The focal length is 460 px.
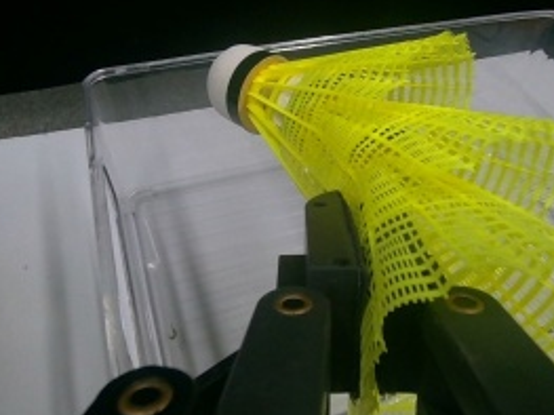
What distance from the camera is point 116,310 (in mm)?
204

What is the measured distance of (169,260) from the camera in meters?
0.225

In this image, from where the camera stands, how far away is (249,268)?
224 millimetres

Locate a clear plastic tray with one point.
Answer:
(108,253)

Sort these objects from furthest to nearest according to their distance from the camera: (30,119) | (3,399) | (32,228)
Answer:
1. (30,119)
2. (32,228)
3. (3,399)

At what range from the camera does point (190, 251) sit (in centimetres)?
22.9

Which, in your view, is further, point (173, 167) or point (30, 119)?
point (30, 119)

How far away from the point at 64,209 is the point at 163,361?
9.9 centimetres

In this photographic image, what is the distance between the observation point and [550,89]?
0.325 metres

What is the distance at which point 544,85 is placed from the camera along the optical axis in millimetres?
327

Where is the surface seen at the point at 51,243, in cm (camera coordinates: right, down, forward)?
(-10.8, 1.7, 22.9)

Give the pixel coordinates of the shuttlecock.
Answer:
(411, 178)

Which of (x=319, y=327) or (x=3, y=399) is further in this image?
(x=3, y=399)

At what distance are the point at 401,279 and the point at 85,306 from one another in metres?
0.175

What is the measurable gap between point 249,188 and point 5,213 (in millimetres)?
123

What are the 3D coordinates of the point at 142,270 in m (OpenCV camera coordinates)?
(-0.063, 0.030, 0.221)

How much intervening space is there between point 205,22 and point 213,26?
0.020m

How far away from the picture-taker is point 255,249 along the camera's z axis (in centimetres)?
23.1

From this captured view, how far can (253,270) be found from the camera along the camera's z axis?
0.732ft
